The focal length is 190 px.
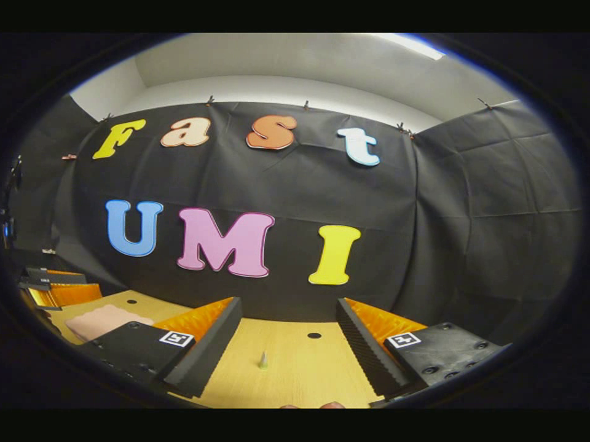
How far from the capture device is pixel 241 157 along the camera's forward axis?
670 mm

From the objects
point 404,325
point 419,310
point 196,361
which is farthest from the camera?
point 419,310

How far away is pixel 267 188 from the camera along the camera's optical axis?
2.221 feet

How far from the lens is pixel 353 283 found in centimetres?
70.4

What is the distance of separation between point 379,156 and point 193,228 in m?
0.866

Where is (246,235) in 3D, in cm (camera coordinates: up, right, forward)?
(-5.8, -17.5, 66.2)

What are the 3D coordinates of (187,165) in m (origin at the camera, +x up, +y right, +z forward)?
(0.276, -0.444, 0.644)

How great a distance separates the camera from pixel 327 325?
0.728 metres

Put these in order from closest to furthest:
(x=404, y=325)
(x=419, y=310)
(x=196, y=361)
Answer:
1. (x=196, y=361)
2. (x=404, y=325)
3. (x=419, y=310)

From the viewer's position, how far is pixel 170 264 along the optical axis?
63.7 centimetres

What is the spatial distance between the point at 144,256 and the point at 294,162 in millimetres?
817

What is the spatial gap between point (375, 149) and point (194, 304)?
114.2cm

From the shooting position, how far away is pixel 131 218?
60.5 cm

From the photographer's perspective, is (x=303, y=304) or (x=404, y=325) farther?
(x=303, y=304)

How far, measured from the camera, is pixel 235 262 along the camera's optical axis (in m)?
0.659

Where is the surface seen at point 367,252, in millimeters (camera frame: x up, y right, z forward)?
(-138, 298, 709)

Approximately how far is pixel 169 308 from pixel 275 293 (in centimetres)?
56.7

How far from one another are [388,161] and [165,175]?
1002 mm

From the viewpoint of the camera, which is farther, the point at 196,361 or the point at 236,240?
the point at 236,240

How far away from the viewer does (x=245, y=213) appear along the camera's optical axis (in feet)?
2.177

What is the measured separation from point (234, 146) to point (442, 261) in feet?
3.466

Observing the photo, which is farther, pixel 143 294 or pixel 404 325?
pixel 143 294

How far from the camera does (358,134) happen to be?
727 mm
